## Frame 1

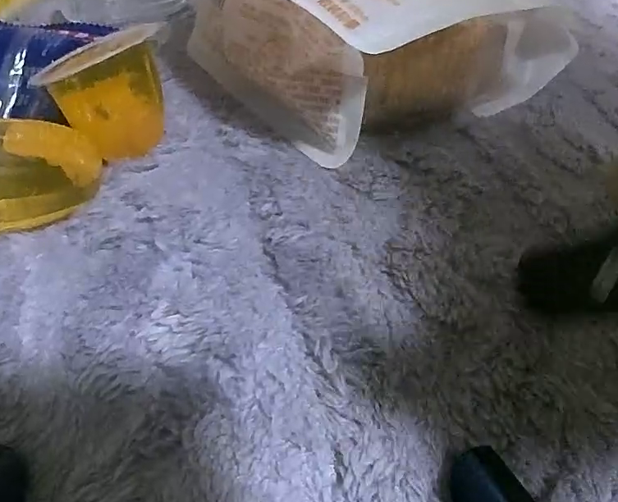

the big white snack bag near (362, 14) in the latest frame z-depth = 12.8 cm
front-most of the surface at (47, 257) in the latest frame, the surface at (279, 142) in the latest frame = the surface at (47, 257) in the latest frame
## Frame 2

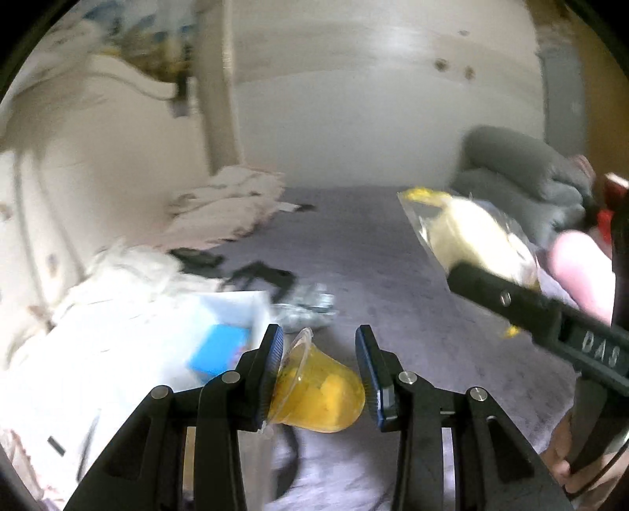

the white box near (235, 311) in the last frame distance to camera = 29.4 cm
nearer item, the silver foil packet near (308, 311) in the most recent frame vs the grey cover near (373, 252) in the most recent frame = the silver foil packet
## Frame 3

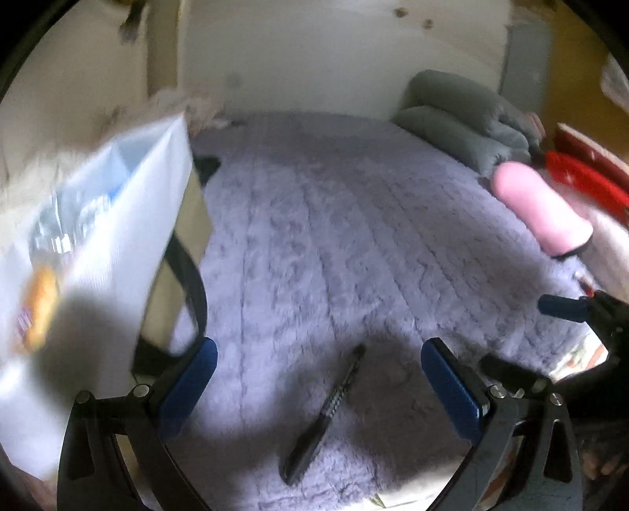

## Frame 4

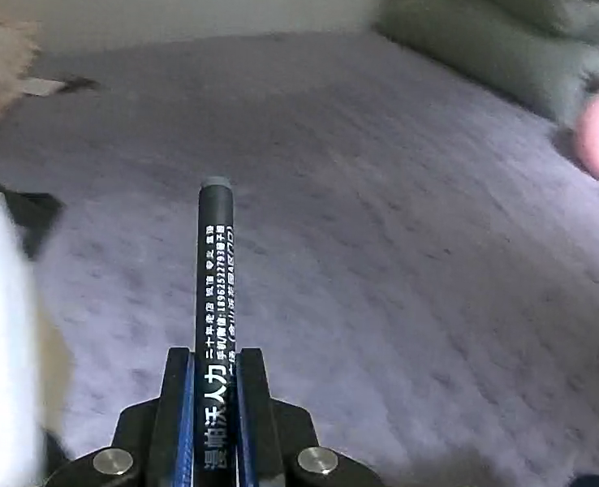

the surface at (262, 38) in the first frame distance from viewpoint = 15.4 cm
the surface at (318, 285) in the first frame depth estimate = 12.8 cm
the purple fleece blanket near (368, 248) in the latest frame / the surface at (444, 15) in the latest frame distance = 78.8 cm
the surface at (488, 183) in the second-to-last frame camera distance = 64.1 cm
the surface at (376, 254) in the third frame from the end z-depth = 63.1 cm
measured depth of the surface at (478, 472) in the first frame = 9.0 cm
